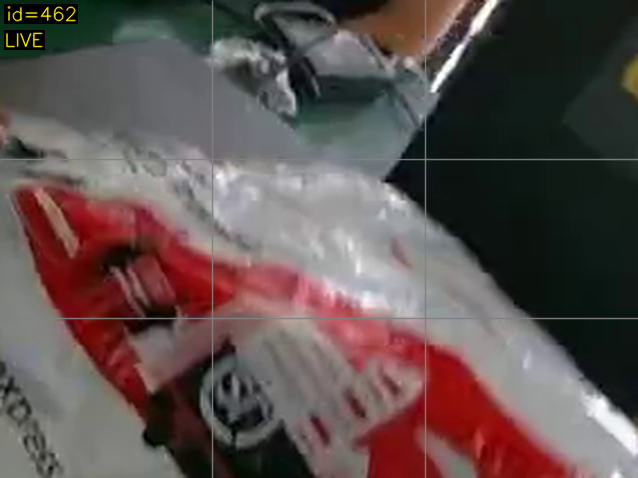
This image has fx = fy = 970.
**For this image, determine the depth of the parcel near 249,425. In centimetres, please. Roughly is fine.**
18 cm

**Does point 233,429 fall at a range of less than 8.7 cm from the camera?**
No

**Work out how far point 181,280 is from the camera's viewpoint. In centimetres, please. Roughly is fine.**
20 cm

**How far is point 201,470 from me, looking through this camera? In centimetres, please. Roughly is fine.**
18 cm

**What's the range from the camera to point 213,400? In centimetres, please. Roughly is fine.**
19 cm

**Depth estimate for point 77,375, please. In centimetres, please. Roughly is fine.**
19 cm

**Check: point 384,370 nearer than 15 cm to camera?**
No

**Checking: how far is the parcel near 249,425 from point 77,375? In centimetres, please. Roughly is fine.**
3 cm

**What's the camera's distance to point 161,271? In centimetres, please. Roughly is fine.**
20 cm

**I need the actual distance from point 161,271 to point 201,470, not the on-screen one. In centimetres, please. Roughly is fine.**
4 cm

